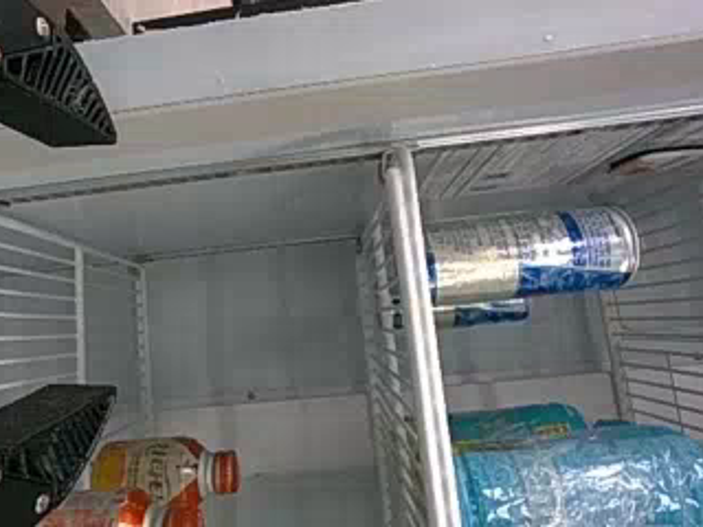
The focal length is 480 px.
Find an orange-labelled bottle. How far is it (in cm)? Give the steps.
Pixel: (165, 466)
Endpoints: (93, 472), (238, 472)
Apparent span = 238 − 93 = 145 px
Real span ≈ 13.2 cm
Distance from the camera = focal length × real span ÷ apparent span = 480 × 13.2 ÷ 145 = 43.7 cm
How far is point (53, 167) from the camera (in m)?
0.286
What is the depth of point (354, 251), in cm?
59.4
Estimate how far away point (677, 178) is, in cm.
41.3
